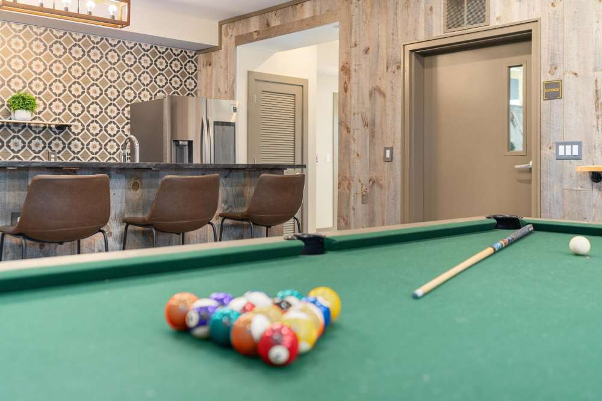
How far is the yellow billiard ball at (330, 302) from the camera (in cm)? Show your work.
Edges: (312, 289), (338, 316)
Physical size ≈ 6.5 cm
Size in the image = √((338 − 312)² + (316 − 289)²) = 37 px
Focal length ≈ 550 px
Distance = focal length × physical size / size in the image = 550 × 6.5 / 37 = 96.6 cm
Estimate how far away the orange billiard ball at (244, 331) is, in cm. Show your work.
Edges: (244, 313), (248, 356)
Physical size ≈ 6.0 cm
Size in the image = √((248 − 244)² + (356 − 313)²) = 43 px
Distance = focal length × physical size / size in the image = 550 × 6.0 / 43 = 76.7 cm
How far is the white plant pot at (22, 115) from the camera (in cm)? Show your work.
Edges: (10, 115), (32, 116)
Physical size ≈ 21.4 cm
Size in the image = √((32 − 10)² + (116 − 115)²) = 22 px
Distance = focal length × physical size / size in the image = 550 × 21.4 / 22 = 535.0 cm
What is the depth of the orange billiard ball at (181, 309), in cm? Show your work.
Edges: (188, 292), (174, 329)
Physical size ≈ 6.4 cm
Size in the image = √((188 − 174)² + (329 − 292)²) = 40 px
Distance = focal length × physical size / size in the image = 550 × 6.4 / 40 = 88.0 cm
